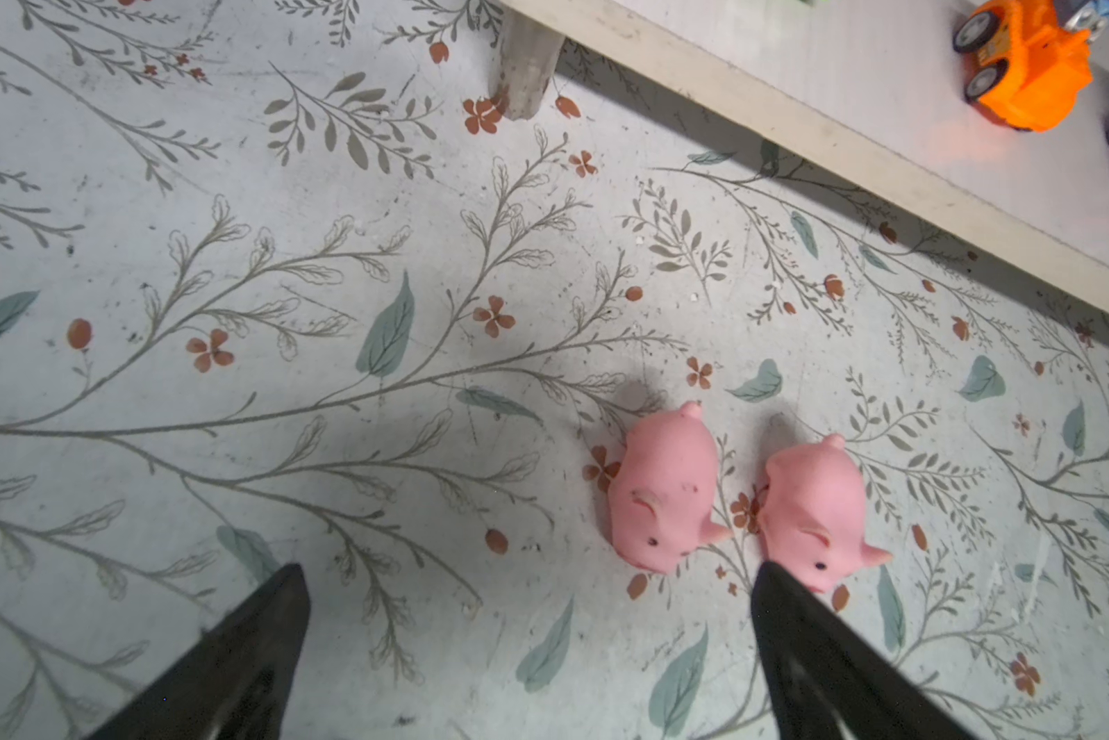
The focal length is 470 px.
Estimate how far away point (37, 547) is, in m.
0.12
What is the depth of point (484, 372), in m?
0.16
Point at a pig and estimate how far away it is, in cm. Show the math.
Position in the image: (664, 486)
Opposite edges: (608, 499), (716, 481)
Apparent size = sqrt((716 - 608)**2 + (499 - 481)**2) = 109 px
True size ~ 3.4 cm
Distance from the camera = focal length * true size / apparent size = 470 * 3.4 / 109 = 14.7 cm
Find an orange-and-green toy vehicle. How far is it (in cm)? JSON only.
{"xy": [1026, 37], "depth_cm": 15.9}
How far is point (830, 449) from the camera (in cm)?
16.4
